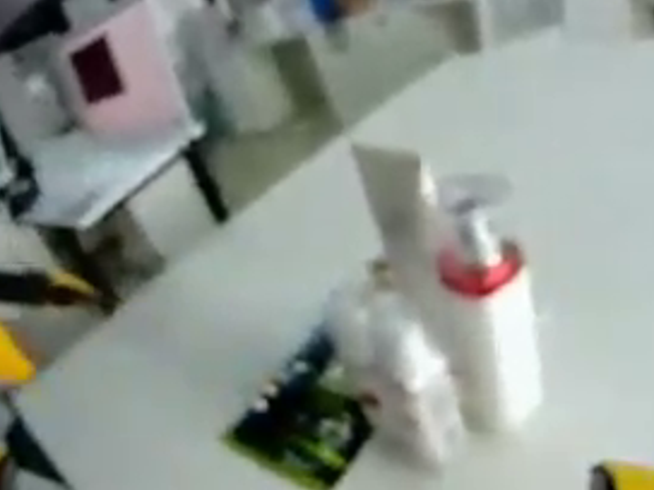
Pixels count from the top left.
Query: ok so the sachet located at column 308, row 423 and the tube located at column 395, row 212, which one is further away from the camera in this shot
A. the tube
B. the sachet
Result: B. the sachet
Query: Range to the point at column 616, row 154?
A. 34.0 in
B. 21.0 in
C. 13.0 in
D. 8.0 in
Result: B. 21.0 in
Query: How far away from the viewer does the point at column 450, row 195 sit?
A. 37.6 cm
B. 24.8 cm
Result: B. 24.8 cm
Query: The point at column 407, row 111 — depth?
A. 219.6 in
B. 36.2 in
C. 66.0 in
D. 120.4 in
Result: B. 36.2 in
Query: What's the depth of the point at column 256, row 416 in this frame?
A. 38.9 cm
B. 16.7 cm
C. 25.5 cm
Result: A. 38.9 cm
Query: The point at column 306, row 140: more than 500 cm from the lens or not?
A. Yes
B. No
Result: B. No
